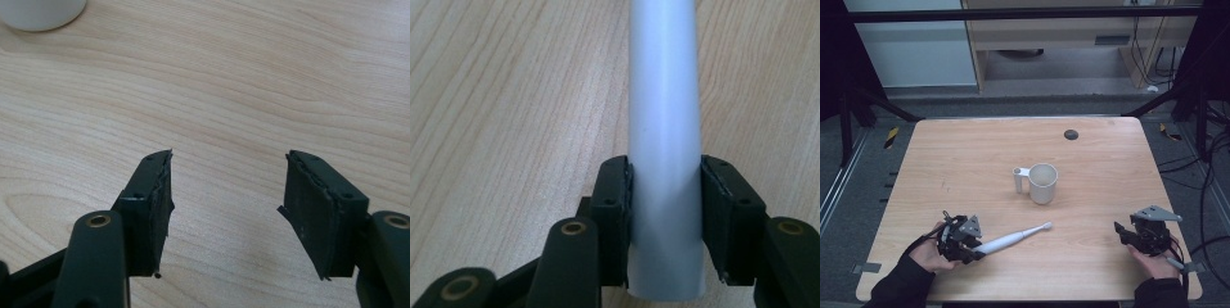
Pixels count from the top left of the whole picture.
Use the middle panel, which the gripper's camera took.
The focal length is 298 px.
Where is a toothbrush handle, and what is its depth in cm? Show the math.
Location: (665, 137)
Opposite edges: (629, 150), (700, 150)
Size in pixels = 700 - 629 = 71 px
Physical size ≈ 2.2 cm
Distance = focal length × physical size / size in pixels = 298 × 2.2 / 71 = 9.2 cm
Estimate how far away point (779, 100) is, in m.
0.123
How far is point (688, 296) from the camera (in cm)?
8.4
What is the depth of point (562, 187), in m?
0.116
